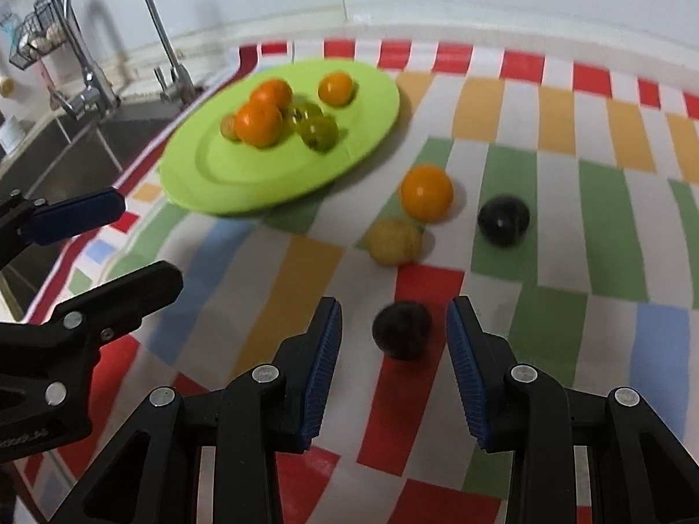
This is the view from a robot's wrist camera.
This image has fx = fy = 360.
closer one? the tap located at (97, 94) / the green plate The green plate
Does the yellow-green fruit located at (393, 240) have a width larger than 1 cm? Answer yes or no. Yes
